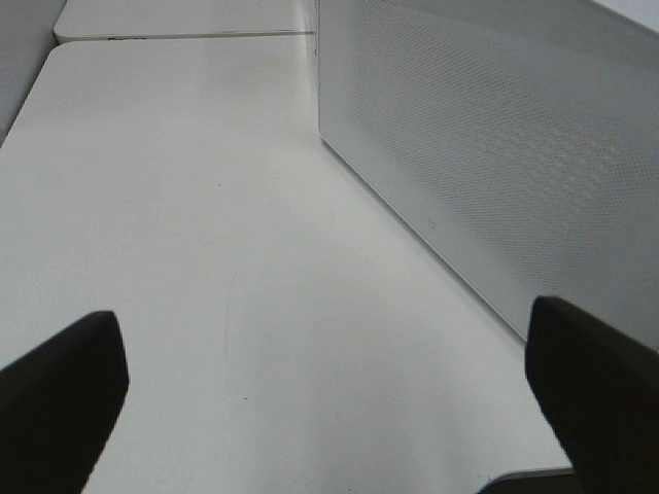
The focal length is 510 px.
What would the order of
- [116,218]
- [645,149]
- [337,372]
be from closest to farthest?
[645,149] < [337,372] < [116,218]

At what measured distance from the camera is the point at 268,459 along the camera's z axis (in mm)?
345

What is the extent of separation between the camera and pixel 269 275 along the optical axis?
1.441 feet

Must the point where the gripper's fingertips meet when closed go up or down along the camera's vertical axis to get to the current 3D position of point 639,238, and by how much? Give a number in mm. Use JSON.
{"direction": "up", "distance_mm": 25}

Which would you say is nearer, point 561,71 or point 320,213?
point 561,71

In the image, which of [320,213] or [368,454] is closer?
[368,454]

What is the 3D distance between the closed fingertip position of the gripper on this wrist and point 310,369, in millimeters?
276

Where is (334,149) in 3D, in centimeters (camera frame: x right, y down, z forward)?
(0.7, -7.7, 52.4)

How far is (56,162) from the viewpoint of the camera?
1.720 ft

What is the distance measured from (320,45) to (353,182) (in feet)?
0.439

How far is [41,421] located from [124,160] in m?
0.478

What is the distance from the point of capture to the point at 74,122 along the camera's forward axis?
564mm

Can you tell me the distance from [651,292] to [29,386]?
29.5 centimetres

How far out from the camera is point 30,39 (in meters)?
0.610

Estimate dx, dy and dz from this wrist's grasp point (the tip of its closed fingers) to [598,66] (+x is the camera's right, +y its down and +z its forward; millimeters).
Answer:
(131, -108, 126)

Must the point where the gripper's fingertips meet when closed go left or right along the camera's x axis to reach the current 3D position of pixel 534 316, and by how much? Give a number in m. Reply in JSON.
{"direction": "right", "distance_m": 0.048}

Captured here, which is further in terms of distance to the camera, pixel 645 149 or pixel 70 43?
pixel 70 43

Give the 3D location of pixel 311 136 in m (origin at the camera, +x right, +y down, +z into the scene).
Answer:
(-0.018, -0.096, 0.554)

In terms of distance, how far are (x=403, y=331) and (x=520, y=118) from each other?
0.189 meters

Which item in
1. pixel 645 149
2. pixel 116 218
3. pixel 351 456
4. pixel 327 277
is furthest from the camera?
pixel 116 218

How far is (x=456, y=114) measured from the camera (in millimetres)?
346

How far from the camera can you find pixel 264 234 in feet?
1.534

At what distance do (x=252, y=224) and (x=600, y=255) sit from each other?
29.0 centimetres

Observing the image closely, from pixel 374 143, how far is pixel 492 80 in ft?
0.514

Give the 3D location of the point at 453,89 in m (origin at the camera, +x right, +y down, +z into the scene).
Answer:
(0.083, -0.089, 0.337)

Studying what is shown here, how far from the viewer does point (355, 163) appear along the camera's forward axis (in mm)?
497

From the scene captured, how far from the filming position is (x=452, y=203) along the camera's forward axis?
0.393 metres
